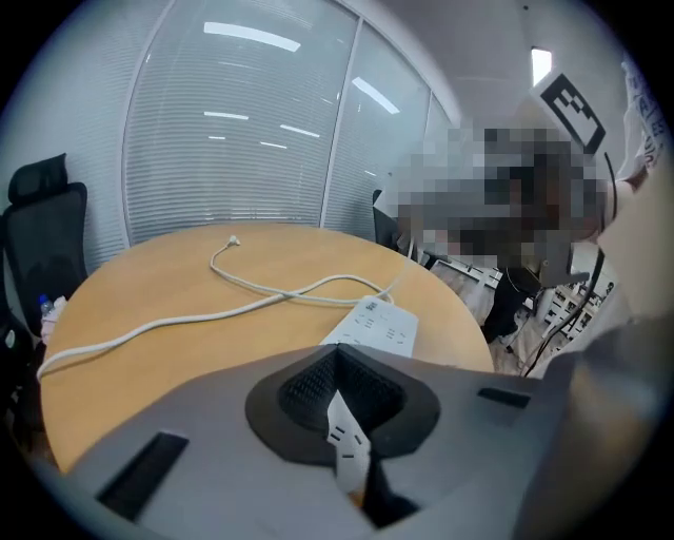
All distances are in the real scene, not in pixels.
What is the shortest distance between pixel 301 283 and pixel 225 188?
2.240 feet

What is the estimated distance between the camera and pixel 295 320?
0.20 m

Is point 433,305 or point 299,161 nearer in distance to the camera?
point 433,305

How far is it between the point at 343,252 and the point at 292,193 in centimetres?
54.3

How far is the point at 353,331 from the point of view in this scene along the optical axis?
6.90 inches

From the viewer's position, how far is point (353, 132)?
82.9 cm

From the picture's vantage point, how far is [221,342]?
0.15 metres

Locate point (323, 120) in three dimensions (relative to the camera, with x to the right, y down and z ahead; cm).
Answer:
(-6.4, -82.9, 70.1)

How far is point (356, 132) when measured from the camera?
84.0 cm

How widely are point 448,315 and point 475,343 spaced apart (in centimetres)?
7.3

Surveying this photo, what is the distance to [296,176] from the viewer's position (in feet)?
2.58

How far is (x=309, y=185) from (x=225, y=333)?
2.920 feet

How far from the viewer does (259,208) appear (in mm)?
752

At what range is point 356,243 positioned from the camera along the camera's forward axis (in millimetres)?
676

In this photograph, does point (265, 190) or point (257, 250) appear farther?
point (265, 190)

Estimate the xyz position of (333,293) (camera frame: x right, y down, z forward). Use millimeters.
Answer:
(-4, 46, 278)

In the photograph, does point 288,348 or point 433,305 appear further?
point 433,305

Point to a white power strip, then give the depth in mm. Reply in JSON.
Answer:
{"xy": [375, 326], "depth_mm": 187}
